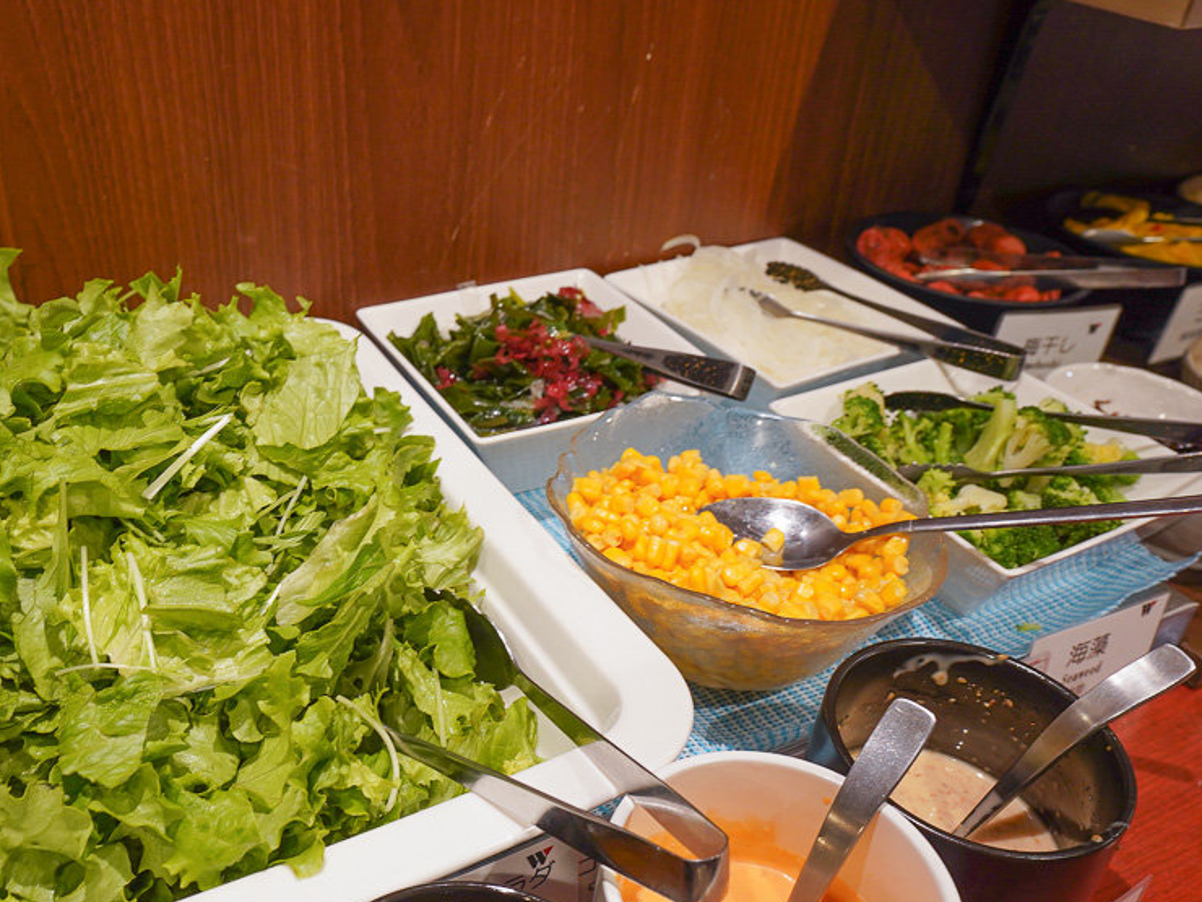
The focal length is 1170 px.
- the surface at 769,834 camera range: 15.2 in
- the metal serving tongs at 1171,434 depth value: 23.9 in
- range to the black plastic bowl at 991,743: 17.8 in
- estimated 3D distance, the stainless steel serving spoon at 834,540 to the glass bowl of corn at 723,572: 2.3 in
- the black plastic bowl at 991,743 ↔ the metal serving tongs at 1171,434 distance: 10.1 in
